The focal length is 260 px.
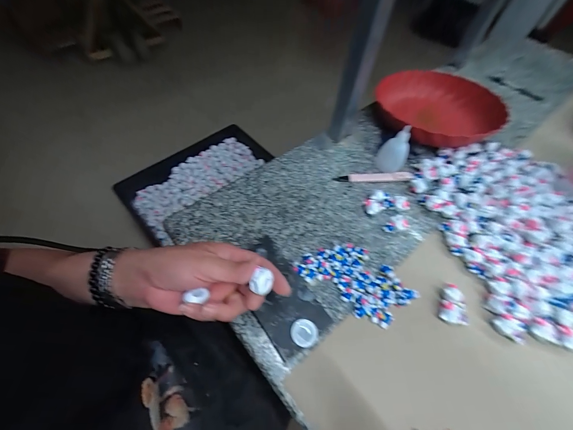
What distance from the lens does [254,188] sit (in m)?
0.443

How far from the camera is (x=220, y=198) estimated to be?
0.428 meters

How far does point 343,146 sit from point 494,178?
0.273 meters

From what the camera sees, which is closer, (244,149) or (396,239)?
(396,239)

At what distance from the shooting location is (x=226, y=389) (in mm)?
396

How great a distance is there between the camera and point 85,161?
1.372 m

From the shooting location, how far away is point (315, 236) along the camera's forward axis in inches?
15.80

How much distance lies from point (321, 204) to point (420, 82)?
41.3 cm

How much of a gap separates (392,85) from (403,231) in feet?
1.224

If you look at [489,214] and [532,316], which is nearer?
[532,316]

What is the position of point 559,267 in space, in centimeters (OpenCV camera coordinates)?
(39.0, 7.5, 37.1)

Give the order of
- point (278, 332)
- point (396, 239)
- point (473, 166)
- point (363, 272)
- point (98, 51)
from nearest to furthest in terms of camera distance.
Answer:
point (278, 332) < point (363, 272) < point (396, 239) < point (473, 166) < point (98, 51)

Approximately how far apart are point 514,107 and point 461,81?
169 mm

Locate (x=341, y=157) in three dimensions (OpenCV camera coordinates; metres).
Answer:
(0.106, -0.111, 0.496)

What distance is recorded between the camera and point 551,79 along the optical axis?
69.9 centimetres

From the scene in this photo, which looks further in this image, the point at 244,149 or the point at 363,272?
the point at 244,149

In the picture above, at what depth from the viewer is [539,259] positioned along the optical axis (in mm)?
370

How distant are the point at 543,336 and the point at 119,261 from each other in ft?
1.679

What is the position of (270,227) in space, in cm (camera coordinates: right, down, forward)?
(-2.6, 2.0, 40.4)

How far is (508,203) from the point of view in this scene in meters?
0.424

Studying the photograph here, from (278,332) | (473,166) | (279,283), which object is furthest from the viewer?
(473,166)

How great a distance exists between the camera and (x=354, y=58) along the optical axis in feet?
1.353

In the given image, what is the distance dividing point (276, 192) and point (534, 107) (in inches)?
26.83
